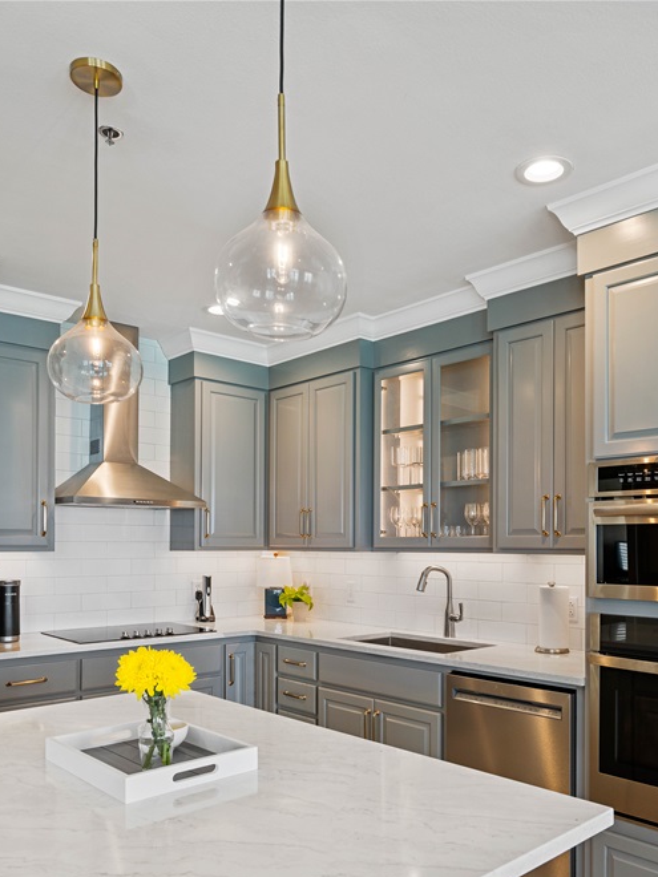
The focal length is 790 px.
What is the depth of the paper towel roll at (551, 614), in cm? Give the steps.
Endpoints: (555, 584), (552, 654)
True size: about 30.3 cm
Size in the image = sqrt((555 - 552)^2 + (654 - 584)^2) = 70 px
Distance from the camera = focal length * true size / size in the image = 790 * 30.3 / 70 = 342.0 cm
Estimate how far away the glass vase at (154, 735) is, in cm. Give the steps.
Endpoints: (151, 694), (158, 767)
True size: about 16.2 cm
Size in the image = sqrt((158 - 151)^2 + (767 - 694)^2) = 73 px
Distance from the camera = focal length * true size / size in the image = 790 * 16.2 / 73 = 175.3 cm
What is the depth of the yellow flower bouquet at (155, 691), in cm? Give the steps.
Endpoints: (175, 652), (143, 767)
True size: about 26.0 cm
Size in the image = sqrt((175 - 143)^2 + (767 - 652)^2) = 119 px
Distance from the camera = focal length * true size / size in the image = 790 * 26.0 / 119 = 172.6 cm
